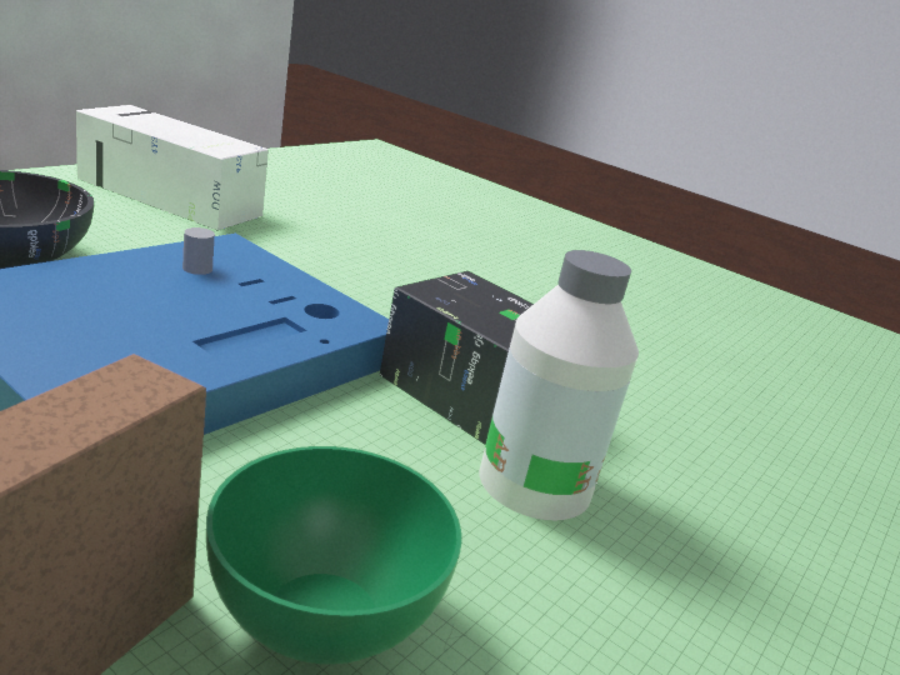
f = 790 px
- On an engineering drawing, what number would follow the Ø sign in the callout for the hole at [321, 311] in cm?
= 2
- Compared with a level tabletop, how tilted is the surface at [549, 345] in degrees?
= 57
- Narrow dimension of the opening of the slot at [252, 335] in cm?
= 2
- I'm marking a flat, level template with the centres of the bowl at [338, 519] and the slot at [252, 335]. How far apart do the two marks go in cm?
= 18
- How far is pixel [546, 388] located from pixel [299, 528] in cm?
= 12
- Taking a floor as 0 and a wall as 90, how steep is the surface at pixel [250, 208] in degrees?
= 90
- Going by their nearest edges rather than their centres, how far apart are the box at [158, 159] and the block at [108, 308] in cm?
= 7
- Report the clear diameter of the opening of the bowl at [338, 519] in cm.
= 8
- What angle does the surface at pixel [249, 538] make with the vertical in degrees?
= 32
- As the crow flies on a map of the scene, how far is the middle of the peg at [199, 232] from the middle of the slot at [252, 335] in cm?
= 9
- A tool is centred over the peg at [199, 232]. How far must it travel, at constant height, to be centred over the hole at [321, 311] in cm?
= 9
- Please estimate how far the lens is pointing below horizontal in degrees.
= 25
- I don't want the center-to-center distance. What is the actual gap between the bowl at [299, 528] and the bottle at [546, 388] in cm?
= 7
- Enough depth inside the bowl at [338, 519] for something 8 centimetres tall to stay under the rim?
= nope
